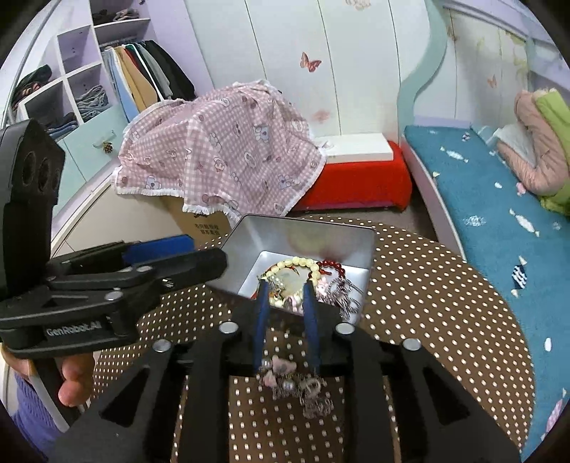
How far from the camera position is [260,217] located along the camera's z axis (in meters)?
0.236

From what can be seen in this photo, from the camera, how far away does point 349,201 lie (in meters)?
1.220

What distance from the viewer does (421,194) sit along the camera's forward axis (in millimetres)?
907

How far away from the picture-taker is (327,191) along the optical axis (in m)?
1.194

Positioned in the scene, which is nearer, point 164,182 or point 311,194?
point 164,182

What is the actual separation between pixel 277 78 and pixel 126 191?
3.382ft

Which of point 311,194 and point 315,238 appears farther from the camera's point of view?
point 311,194

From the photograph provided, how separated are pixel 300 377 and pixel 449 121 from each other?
1.571m

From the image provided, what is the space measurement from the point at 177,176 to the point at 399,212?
1224 mm

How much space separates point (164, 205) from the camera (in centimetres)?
99.6

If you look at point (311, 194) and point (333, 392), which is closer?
point (333, 392)

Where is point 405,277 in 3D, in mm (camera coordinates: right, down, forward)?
(133, 50, 213)

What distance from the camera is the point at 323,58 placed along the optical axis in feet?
3.097

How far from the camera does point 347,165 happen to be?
1.077 meters

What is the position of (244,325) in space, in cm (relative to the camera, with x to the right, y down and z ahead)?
(-1.5, 3.6, 7.9)

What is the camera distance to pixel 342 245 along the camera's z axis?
0.715 feet

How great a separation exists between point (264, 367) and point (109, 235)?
2.872 feet
